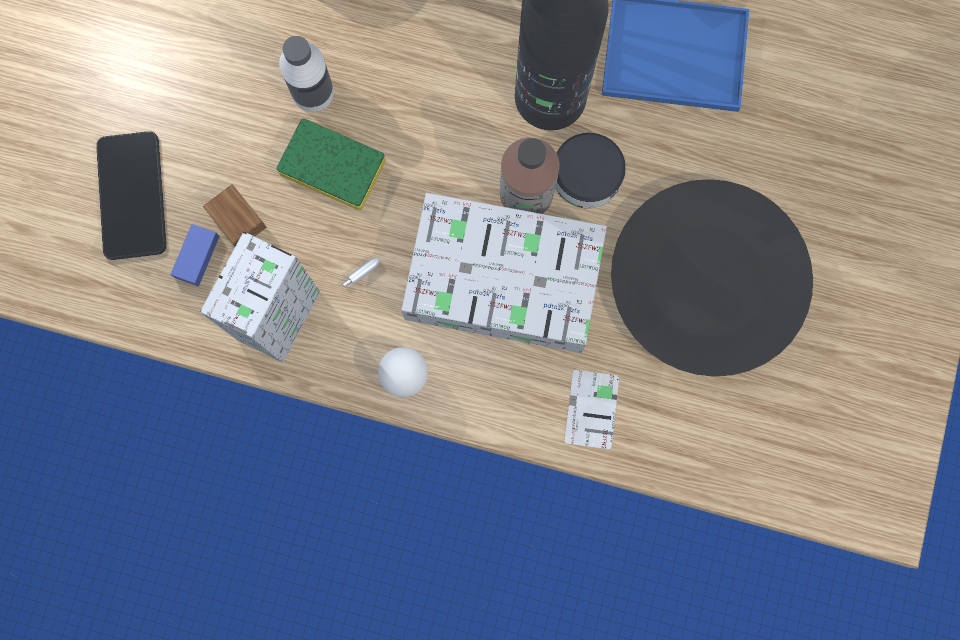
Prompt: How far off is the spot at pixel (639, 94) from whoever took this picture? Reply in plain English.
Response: Estimated at 1.3 meters.

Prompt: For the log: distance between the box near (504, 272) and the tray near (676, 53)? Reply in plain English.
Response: 0.4 meters or so.

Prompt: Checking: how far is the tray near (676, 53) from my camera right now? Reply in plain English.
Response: It's 1.3 meters away.

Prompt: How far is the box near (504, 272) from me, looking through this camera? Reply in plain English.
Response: It's about 1.2 meters away.

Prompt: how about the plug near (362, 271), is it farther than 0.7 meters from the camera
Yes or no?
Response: yes

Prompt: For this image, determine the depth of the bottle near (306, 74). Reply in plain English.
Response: 1.2 meters or so.

